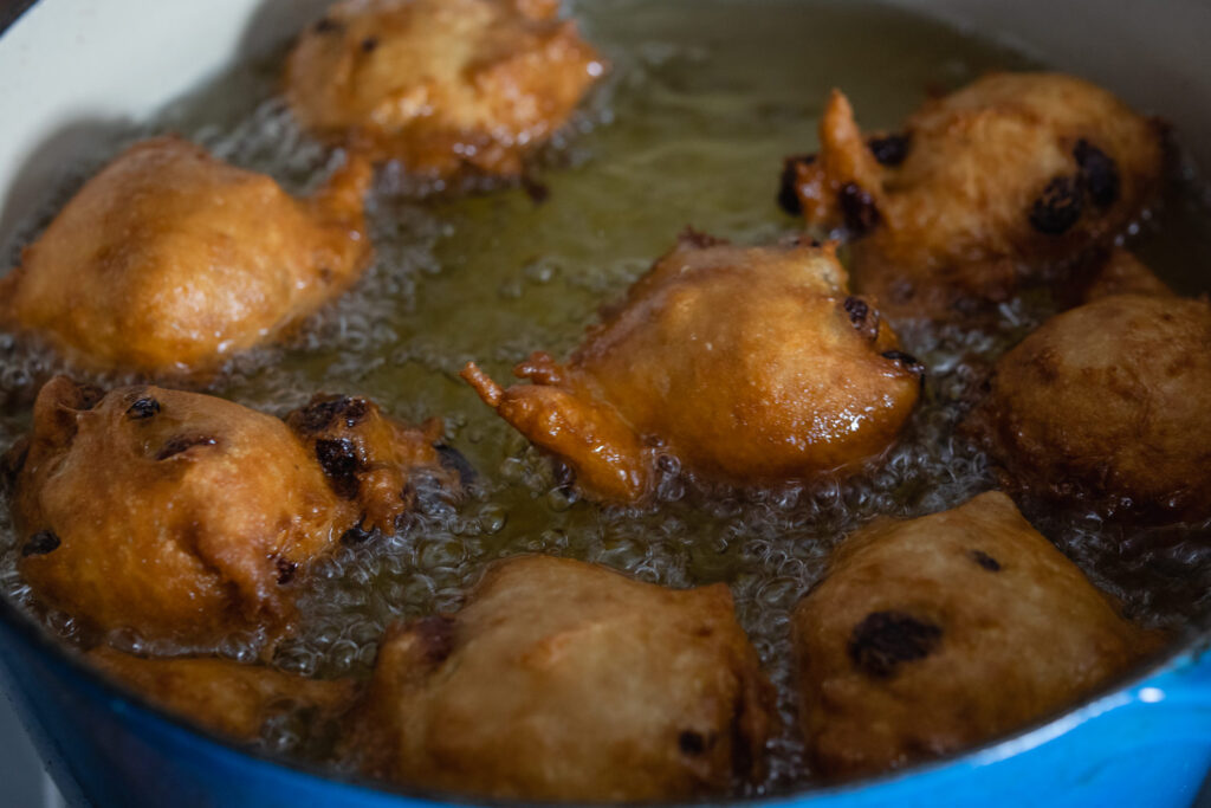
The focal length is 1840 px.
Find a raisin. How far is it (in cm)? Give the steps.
Location: (891, 642)
Edge pixels: (849, 652), (941, 629)
Apparent span = √((941 − 849)² + (652 − 629)²) = 95 px
Actual span ≈ 1.5 cm
Distance = focal length × actual span / apparent span = 1840 × 1.5 / 95 = 29.1 cm
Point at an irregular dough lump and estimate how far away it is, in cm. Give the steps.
Location: (720, 374)
Edge pixels: (489, 404), (910, 356)
Apparent span = √((910 − 489)² + (404 − 356)²) = 424 px
Actual span ≈ 7.8 cm
Distance = focal length × actual span / apparent span = 1840 × 7.8 / 424 = 33.8 cm
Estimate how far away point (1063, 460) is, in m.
0.330
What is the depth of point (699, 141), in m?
0.432
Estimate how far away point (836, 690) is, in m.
0.288
